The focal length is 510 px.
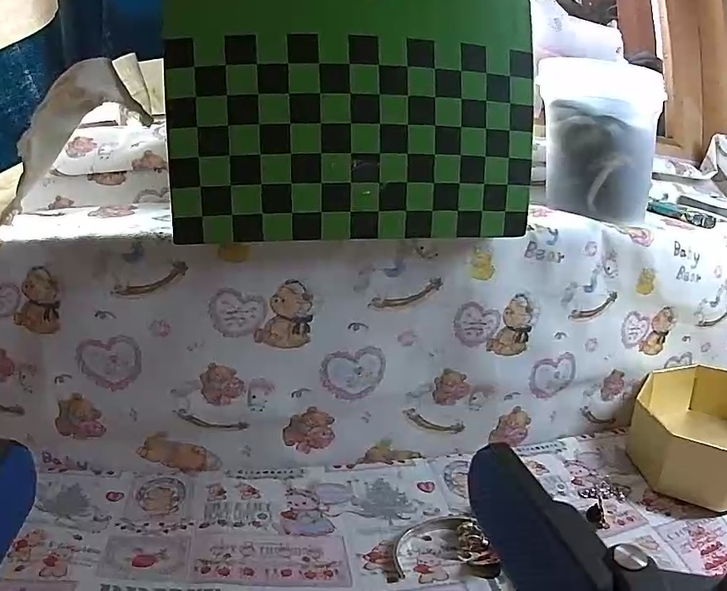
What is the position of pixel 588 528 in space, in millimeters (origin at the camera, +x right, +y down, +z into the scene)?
(41, 39, 77)

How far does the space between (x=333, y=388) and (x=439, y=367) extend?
0.208 feet

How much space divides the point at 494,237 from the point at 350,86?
0.10 meters

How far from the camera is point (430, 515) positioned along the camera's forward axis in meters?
0.26

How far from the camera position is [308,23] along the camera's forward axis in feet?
0.65

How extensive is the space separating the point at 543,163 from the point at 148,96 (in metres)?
0.28

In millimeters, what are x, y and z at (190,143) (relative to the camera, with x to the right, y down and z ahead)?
(-73, -66, 204)

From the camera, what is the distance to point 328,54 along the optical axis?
0.20 m

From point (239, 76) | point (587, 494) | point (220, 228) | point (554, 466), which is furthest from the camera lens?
point (554, 466)

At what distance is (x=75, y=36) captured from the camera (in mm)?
186

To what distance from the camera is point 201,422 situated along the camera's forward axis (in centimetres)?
26.8

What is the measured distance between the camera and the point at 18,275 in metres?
0.22

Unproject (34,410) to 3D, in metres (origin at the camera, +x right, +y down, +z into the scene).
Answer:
(-0.186, 0.068, 0.244)

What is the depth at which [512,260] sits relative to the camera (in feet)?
0.93

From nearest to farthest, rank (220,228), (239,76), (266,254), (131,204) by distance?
1. (239,76)
2. (220,228)
3. (266,254)
4. (131,204)

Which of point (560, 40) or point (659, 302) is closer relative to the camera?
point (659, 302)

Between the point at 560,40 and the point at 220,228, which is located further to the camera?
the point at 560,40

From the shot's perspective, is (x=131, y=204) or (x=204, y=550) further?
(x=131, y=204)

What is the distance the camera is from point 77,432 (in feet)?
0.83

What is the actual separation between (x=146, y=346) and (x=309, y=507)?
0.12 m

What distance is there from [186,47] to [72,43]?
5.9 centimetres

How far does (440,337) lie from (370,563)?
0.13 m

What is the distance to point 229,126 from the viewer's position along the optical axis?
20.5 centimetres
